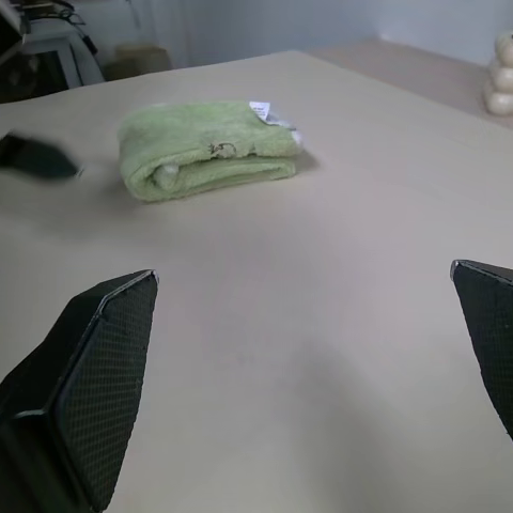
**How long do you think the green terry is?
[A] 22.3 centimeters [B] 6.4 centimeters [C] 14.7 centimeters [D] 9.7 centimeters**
C

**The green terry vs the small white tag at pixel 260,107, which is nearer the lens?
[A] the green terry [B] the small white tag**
A

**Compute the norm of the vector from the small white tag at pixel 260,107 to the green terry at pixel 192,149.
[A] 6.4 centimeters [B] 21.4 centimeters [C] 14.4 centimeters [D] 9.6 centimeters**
D

